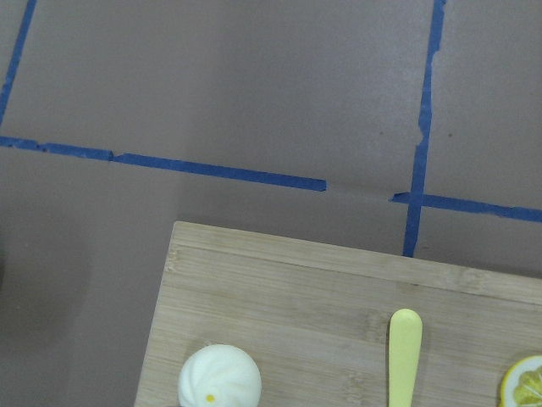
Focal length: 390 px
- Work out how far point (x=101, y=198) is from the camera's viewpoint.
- Roughly 35.0 cm.
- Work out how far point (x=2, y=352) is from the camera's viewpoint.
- Roughly 33.6 cm.
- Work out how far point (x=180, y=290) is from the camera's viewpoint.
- Roughly 31.1 cm.
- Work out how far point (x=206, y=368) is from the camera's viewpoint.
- Roughly 26.8 cm.
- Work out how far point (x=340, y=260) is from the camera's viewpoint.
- Roughly 29.9 cm.
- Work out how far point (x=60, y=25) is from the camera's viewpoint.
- Roughly 38.7 cm.
